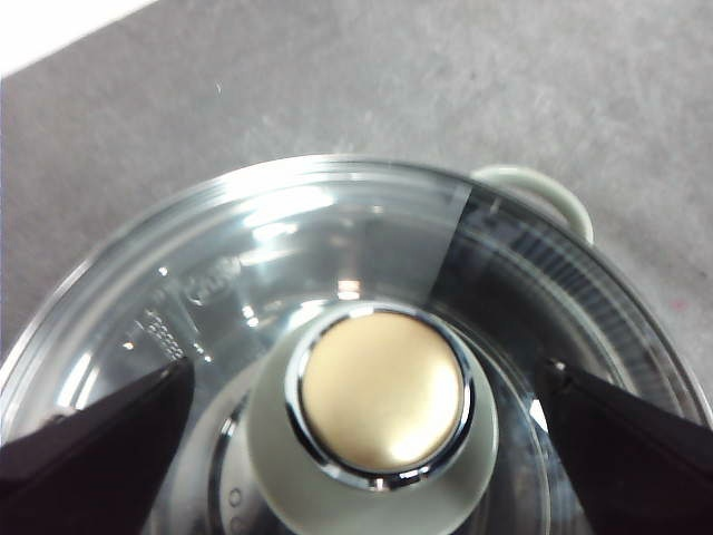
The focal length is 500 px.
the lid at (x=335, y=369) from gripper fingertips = 1 centimeter
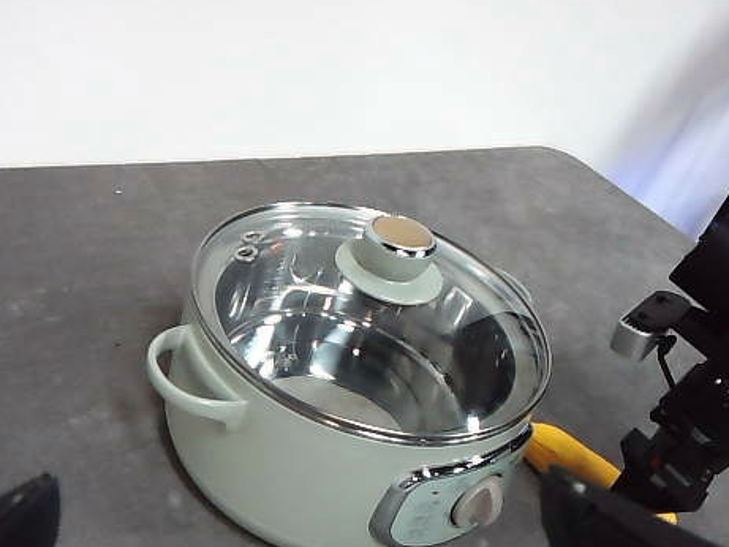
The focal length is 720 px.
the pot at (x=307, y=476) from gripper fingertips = 27 centimeters
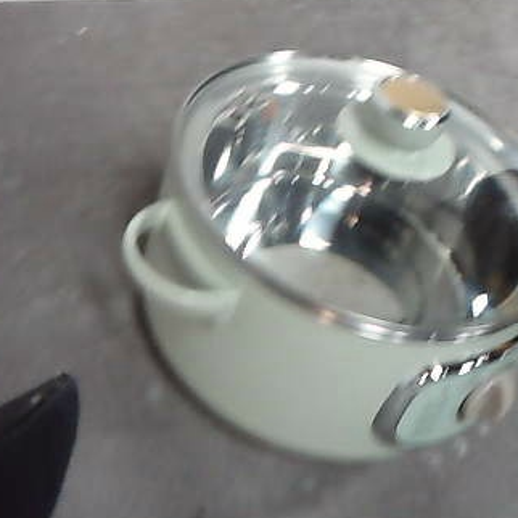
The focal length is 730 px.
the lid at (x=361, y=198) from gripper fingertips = 39 centimeters
